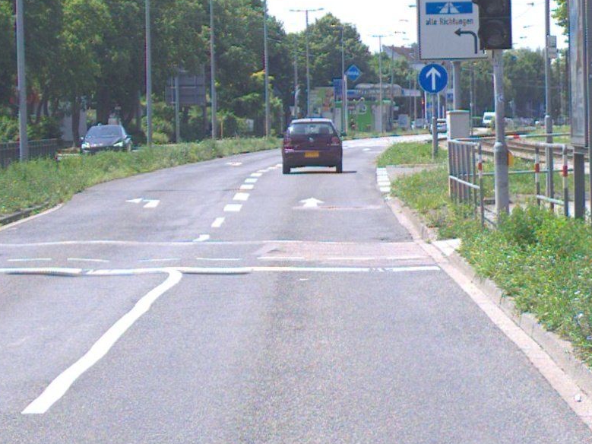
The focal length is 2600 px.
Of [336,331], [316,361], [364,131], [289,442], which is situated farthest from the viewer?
[364,131]

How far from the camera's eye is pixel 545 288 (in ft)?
63.6

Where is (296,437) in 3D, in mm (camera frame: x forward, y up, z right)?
(12082, -991, 2)

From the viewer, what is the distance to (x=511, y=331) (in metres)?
17.7

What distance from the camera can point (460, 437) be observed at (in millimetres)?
12132

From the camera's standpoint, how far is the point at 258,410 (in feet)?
42.9

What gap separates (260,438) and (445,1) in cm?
3917

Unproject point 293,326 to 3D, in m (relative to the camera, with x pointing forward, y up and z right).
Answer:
(18.38, -0.73, -0.02)

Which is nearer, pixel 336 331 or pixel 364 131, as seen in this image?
pixel 336 331

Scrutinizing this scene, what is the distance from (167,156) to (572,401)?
6426 cm

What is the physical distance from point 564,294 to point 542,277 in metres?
1.88

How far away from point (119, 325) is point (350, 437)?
6.65m

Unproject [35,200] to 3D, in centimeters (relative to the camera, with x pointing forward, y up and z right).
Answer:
(4011, 33, -400)

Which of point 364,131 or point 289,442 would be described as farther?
point 364,131

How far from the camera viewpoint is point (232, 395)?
1387cm

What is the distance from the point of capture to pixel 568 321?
55.0ft

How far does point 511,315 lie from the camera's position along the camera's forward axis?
19323 millimetres

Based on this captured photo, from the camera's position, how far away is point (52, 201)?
41.7 metres

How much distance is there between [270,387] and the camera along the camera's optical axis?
1434cm

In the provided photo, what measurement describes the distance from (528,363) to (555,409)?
2.07 meters

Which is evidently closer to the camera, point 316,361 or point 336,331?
point 316,361

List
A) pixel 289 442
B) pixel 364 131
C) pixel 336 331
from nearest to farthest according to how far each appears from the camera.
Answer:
pixel 289 442 < pixel 336 331 < pixel 364 131

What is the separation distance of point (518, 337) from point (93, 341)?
2817 millimetres
